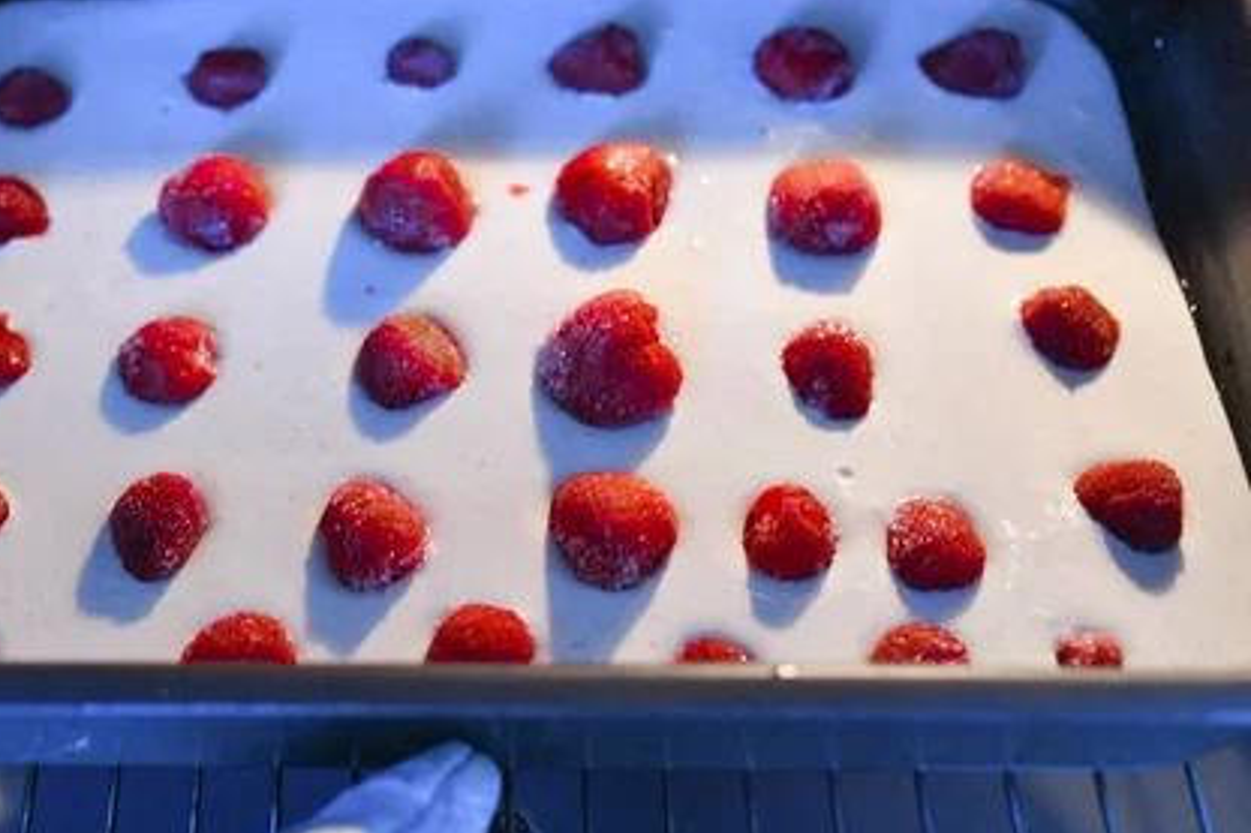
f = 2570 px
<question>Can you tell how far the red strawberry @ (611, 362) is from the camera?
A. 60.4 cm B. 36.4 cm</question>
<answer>A. 60.4 cm</answer>
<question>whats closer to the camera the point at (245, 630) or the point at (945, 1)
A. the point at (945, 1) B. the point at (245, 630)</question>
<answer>B. the point at (245, 630)</answer>
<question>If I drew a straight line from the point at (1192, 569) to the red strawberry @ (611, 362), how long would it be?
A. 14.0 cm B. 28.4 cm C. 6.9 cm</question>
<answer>A. 14.0 cm</answer>
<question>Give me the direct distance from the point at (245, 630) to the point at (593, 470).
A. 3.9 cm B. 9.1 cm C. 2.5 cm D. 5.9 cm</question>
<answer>B. 9.1 cm</answer>
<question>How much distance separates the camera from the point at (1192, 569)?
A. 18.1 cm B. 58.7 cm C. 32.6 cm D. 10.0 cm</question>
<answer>B. 58.7 cm</answer>
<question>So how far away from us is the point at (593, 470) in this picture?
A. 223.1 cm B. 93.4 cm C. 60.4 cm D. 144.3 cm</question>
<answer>C. 60.4 cm</answer>
